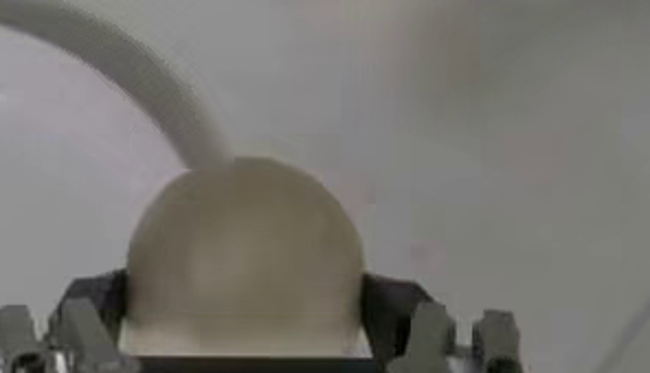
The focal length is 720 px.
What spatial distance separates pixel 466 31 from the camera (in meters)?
0.45

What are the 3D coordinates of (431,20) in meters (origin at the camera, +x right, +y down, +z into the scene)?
(0.063, -0.101, 0.445)

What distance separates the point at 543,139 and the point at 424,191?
0.273 feet

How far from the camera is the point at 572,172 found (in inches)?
19.30

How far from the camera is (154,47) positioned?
405mm

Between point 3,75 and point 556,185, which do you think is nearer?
point 3,75

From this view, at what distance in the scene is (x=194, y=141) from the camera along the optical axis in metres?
0.42

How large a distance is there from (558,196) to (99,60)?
0.991 ft

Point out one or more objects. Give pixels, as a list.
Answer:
- bun [244, 255]

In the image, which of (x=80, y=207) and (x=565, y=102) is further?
(x=565, y=102)

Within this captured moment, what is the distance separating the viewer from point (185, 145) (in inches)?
16.62

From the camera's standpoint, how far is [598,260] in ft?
1.67

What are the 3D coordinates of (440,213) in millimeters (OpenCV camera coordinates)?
(70, 16, 473)

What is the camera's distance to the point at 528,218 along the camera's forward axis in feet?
1.60

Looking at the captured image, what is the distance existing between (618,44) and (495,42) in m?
0.08

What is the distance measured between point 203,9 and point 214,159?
8.9cm

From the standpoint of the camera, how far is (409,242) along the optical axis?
1.547 ft

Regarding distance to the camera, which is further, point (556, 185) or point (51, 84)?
point (556, 185)
